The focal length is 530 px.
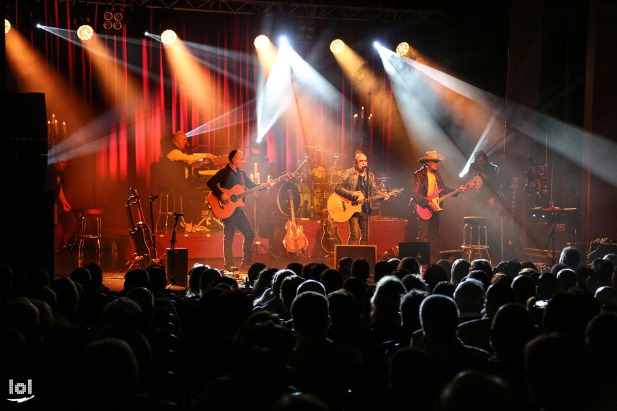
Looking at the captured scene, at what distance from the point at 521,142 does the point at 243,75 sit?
24.2 ft

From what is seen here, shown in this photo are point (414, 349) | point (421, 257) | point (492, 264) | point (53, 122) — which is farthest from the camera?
point (53, 122)

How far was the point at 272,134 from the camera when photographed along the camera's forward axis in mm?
14922

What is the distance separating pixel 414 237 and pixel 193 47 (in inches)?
299

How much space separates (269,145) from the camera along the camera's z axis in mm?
14906

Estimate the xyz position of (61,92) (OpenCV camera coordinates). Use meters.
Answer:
(-6.17, -2.82, 13.33)

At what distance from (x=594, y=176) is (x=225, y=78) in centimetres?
928

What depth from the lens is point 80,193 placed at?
44.3 feet

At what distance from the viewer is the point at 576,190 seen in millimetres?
11344

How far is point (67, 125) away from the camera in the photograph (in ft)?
43.9

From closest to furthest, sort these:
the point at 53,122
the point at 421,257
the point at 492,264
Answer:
the point at 421,257 < the point at 492,264 < the point at 53,122

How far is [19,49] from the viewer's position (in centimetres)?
1286

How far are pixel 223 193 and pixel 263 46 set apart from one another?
6.66m

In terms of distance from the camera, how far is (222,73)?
14.5 m

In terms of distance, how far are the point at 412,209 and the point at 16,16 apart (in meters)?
10.2

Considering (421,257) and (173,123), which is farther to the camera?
(173,123)

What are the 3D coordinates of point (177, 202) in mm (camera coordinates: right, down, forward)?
(-2988, -60, 12188)

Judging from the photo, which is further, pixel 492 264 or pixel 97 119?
pixel 97 119

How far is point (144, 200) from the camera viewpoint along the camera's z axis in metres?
13.5

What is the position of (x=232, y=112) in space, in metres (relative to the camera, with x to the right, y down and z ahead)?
(-2.08, -2.54, 14.60)

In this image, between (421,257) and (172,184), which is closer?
(421,257)

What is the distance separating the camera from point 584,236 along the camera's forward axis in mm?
10844

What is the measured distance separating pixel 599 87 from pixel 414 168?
505cm
